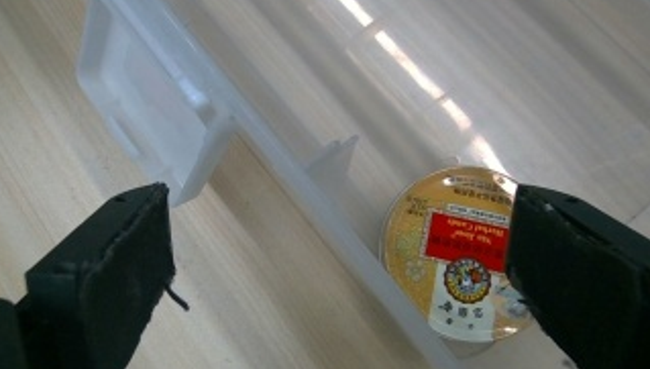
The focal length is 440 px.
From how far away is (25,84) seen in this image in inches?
8.40

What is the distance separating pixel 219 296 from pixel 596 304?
0.154 m

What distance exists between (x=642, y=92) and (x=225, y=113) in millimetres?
215

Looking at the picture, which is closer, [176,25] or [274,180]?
[176,25]

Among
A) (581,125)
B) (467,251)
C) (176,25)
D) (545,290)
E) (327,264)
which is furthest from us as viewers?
(581,125)

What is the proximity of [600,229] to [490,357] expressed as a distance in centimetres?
13.5

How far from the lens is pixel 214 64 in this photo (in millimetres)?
220

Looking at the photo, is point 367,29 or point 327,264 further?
point 367,29

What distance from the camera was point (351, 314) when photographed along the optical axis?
194mm

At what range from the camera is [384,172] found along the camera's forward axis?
21.0 centimetres

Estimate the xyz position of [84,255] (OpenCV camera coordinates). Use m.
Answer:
(-0.037, 0.011, 0.066)

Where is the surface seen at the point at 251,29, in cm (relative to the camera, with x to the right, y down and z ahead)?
(-3.8, -7.9, 22.5)

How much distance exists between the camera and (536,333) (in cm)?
19.5

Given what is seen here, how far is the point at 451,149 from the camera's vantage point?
21.4 centimetres

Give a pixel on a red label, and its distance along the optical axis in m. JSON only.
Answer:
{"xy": [461, 247], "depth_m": 0.176}

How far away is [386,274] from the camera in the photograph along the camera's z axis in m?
0.178

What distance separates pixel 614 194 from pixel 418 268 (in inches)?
4.30

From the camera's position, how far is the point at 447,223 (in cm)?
17.8
